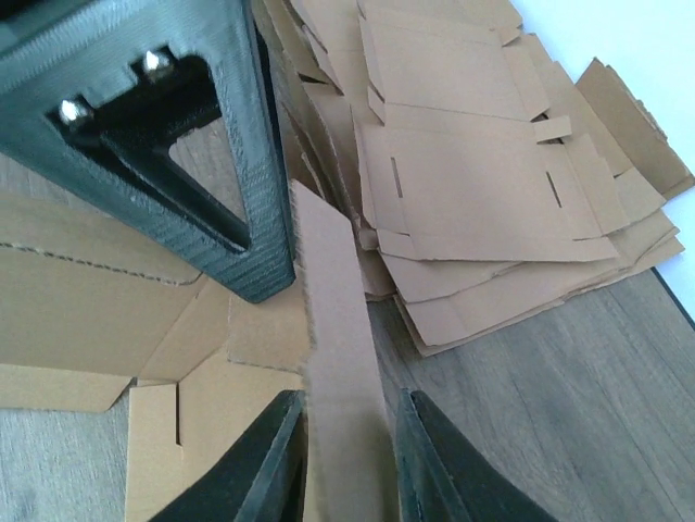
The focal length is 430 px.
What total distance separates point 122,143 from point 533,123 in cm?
51.3

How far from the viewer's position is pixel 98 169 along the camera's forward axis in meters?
0.10

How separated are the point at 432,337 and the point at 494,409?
86 mm

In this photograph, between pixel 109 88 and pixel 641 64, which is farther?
pixel 641 64

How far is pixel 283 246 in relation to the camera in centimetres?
11.5

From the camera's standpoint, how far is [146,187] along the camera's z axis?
10.5 centimetres

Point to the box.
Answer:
(338, 359)

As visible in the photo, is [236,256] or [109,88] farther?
[236,256]

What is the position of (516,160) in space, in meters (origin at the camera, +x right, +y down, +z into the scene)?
(0.195, -0.114, 0.481)

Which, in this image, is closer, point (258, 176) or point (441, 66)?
point (258, 176)

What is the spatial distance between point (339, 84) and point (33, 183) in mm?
298

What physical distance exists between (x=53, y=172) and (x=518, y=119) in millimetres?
520

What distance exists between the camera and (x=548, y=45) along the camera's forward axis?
22.28 inches

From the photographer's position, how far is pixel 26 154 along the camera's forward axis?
0.304ft

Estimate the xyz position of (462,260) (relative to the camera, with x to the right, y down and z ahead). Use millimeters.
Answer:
(109, 0, 395)

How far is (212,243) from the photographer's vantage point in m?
0.11

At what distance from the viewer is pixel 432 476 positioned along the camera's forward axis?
70mm

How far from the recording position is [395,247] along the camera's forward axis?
0.38m
